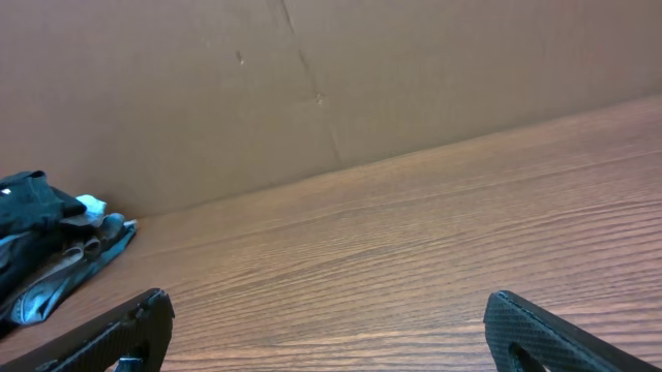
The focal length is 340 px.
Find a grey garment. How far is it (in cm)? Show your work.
Pixel: (74, 265)
Edge pixels: (55, 254), (81, 283)
Span in the image = √((81 − 55)² + (283 − 254)²) = 39 px
True span ≈ 6.4 cm
Depth = focal length × true span / span in the image = 340 × 6.4 / 39 = 55.8 cm
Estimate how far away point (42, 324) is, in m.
0.486
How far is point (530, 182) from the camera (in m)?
0.428
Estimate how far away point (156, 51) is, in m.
0.564
